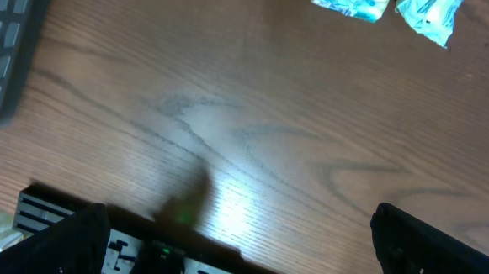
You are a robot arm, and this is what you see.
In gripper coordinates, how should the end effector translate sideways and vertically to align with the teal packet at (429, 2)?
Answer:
right: 18.3 cm, then up: 6.3 cm
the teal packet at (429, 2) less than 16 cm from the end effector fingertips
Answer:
no
